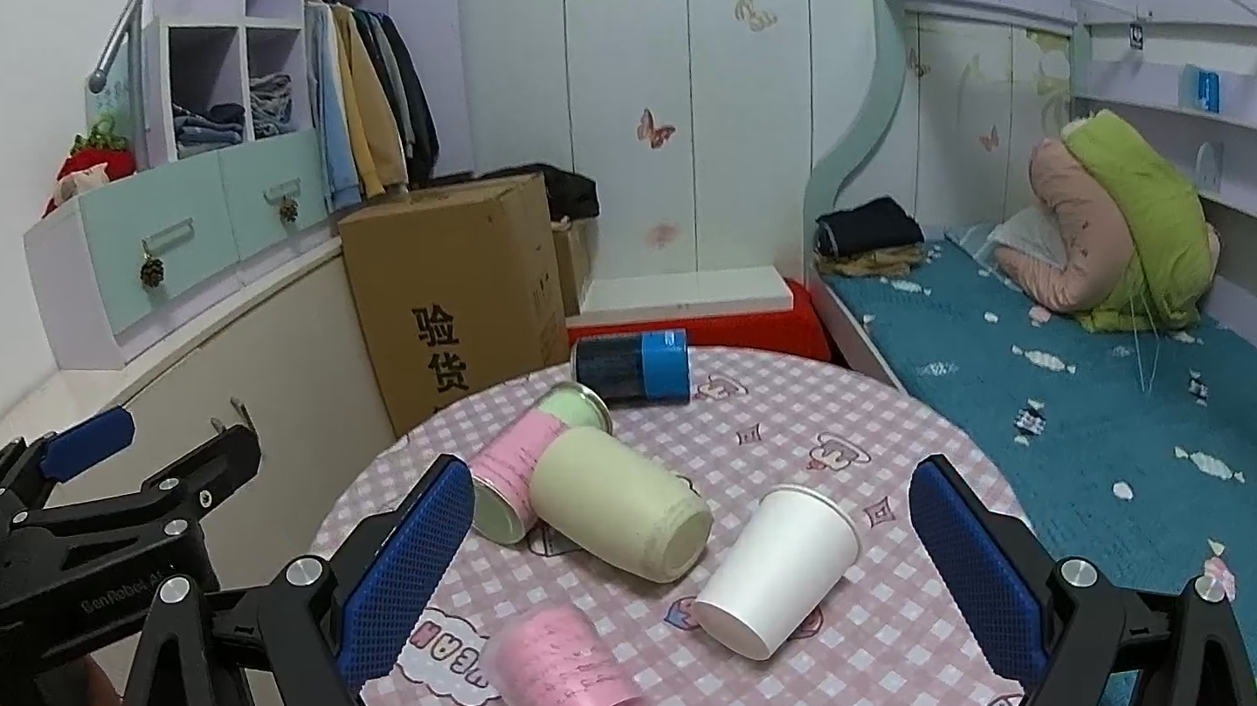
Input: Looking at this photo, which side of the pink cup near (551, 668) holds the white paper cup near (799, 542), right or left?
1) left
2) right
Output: 2) right
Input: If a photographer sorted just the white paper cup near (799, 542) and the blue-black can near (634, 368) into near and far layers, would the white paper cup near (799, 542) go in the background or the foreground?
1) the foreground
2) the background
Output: 1) the foreground
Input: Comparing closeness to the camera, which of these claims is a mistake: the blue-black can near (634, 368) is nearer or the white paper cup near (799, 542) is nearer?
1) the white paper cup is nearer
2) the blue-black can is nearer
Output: 2) the blue-black can is nearer
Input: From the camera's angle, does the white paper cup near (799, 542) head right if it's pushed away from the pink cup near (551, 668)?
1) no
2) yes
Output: 2) yes
